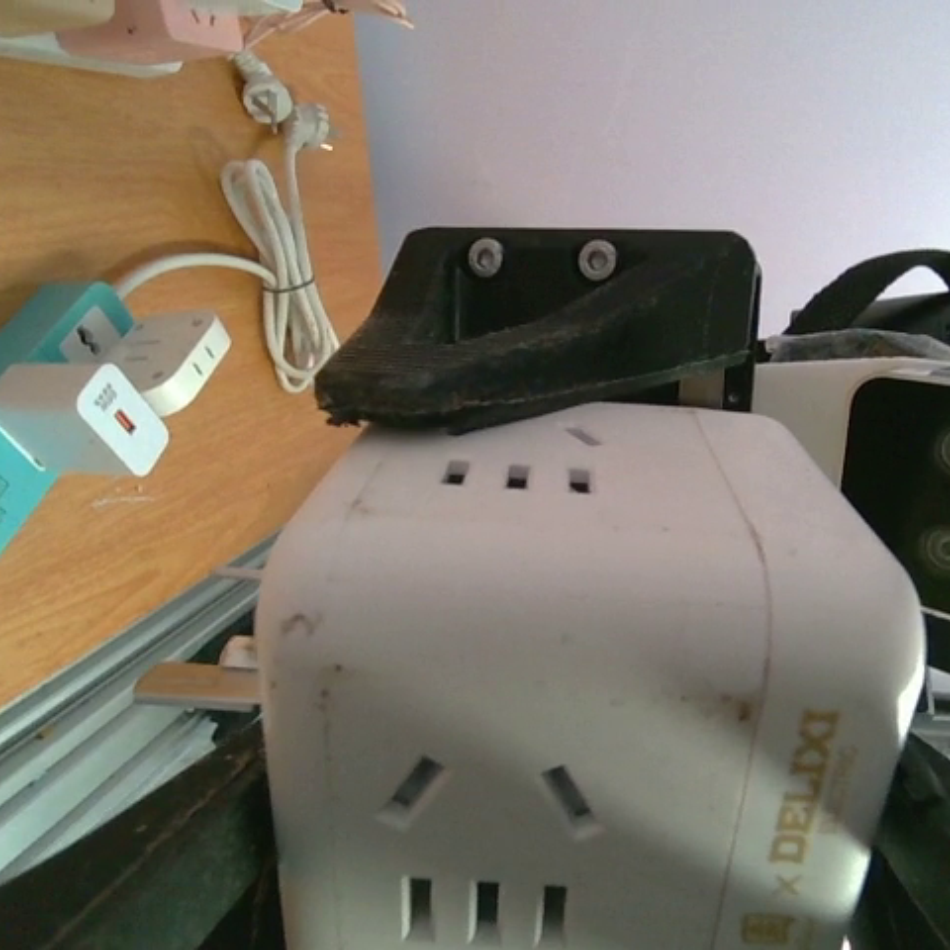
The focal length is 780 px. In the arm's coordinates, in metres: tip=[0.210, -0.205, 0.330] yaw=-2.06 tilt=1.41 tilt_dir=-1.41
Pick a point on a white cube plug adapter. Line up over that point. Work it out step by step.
White cube plug adapter: pixel (590, 654)
Where the gripper would land: left of the picture
Gap right in the picture ≈ -0.029 m, ignoring height (the point only appears right of the landing spot because of the viewpoint)
Gap up in the picture ≈ 0.013 m
Picture right, in the arm's axes = (cos(yaw), sin(yaw)) = (cos(-2.06), sin(-2.06)) = (-0.470, -0.883)
Picture up, in the arm's axes = (-sin(yaw), cos(yaw)) = (0.883, -0.470)
Move = gap right × picture right + gap up × picture up = -0.029 × (-0.470, -0.883) + 0.013 × (0.883, -0.470) = (0.025, 0.019) m
Target = tip + move = (0.210, -0.205) + (0.025, 0.019) = (0.235, -0.186) m
Length of the move = √(0.025² + 0.019²) = 0.031 m
Lined up before the move (within 0.02 m)? 0.031 ≥ 0.02, so no
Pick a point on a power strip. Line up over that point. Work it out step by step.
Power strip: pixel (72, 321)
Where the gripper would land: left of the picture
Gap right in the picture ≈ 0.192 m
Gap up in the picture ≈ 0.152 m
Picture right, in the arm's axes = (cos(yaw), sin(yaw)) = (cos(-2.06), sin(-2.06)) = (-0.470, -0.883)
Picture up, in the arm's axes = (-sin(yaw), cos(yaw)) = (0.883, -0.470)
Move = gap right × picture right + gap up × picture up = 0.192 × (-0.470, -0.883) + 0.152 × (0.883, -0.470) = (0.044, -0.241) m
Target = tip + move = (0.210, -0.205) + (0.044, -0.241) = (0.254, -0.446) m
Length of the move = √(0.044² + (-0.241)²) = 0.245 m
Lined up before the move (within 0.02 m)? 0.245 ≥ 0.02, so no
